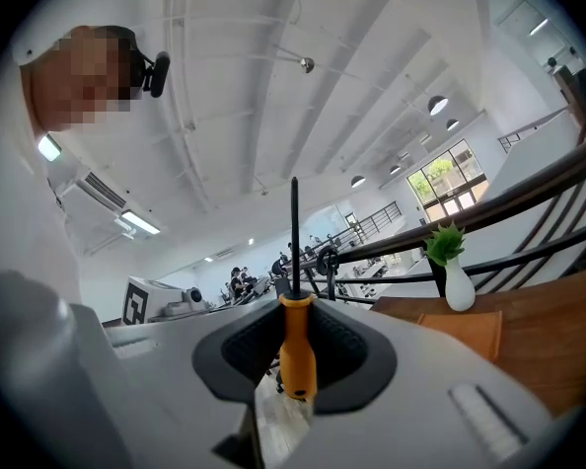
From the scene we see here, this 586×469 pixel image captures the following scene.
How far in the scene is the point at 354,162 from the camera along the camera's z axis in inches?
208.91

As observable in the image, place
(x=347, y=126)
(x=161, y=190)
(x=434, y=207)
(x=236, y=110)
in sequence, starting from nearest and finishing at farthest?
(x=236, y=110) < (x=161, y=190) < (x=347, y=126) < (x=434, y=207)

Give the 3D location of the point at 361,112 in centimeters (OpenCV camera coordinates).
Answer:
(188.4, -338.6, 317.5)

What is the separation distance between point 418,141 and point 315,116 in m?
4.30

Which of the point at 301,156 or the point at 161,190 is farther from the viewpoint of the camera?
the point at 301,156

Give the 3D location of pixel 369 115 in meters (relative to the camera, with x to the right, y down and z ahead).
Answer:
(2.159, -3.390, 3.236)

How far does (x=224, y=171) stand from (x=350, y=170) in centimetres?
505.8

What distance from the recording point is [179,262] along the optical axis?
3.80 metres

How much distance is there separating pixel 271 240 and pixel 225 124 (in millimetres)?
3924

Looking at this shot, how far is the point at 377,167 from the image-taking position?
609.4cm

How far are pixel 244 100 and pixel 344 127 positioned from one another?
10.409 ft

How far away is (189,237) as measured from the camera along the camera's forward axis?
12.984 ft

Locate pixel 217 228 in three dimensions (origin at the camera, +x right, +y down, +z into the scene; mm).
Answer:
(-2279, -168, 4260)

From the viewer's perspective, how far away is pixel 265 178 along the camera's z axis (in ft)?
14.72

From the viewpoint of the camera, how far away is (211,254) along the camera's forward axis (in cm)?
418.0

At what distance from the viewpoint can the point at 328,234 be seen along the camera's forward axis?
5762 mm

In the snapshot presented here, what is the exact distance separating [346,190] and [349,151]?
1529 mm

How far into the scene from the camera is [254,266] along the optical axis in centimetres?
517.3

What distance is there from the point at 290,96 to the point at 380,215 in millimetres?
5804

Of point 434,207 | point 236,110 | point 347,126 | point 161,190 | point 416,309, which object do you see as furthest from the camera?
point 434,207

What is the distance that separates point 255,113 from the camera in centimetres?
228.0

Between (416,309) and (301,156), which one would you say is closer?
(416,309)

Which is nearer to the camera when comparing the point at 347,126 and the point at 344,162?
the point at 347,126
